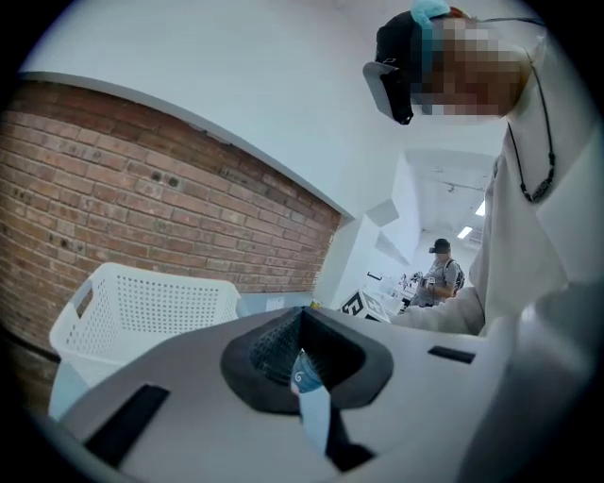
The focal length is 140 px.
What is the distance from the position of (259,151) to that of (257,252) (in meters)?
0.47

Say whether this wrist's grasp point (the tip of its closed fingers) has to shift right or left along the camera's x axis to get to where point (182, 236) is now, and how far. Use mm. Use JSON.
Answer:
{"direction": "left", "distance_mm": 487}

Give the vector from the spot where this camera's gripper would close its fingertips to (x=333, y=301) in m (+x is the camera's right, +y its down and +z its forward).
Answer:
(0.228, 0.424, 0.896)

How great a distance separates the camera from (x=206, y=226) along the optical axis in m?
0.53

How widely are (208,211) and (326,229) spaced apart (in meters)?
0.77

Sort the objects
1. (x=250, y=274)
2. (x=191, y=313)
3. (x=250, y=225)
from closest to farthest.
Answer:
(x=191, y=313) → (x=250, y=225) → (x=250, y=274)

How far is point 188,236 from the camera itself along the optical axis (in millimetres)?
486

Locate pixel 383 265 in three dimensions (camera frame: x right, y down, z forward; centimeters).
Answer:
(151.3, 50.9, 240.9)

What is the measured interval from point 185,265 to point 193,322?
28.4cm

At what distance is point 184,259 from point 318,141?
0.82 m

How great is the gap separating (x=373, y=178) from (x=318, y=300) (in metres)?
1.04

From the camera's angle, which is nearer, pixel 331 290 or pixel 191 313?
pixel 191 313

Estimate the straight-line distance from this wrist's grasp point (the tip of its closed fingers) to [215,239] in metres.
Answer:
0.60

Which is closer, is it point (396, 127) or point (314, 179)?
point (314, 179)

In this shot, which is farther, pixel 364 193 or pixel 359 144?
pixel 364 193

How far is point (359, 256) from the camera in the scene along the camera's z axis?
3.546 feet

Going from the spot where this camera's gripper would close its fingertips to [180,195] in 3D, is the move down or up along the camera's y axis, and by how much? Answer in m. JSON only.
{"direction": "up", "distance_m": 0.216}

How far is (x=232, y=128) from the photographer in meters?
0.38

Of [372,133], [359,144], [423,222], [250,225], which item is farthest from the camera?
[423,222]

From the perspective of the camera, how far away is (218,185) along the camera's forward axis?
516 millimetres

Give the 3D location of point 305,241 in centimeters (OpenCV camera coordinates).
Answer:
(1.9, 2.4, 92.8)

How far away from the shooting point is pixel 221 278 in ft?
2.03

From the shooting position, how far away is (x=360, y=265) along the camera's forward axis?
1149 mm

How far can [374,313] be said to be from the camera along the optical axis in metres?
0.20

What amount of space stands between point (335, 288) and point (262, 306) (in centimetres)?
54.6

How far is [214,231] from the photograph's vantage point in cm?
55.5

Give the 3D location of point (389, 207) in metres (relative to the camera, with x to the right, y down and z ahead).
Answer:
(0.648, -0.234, 0.950)
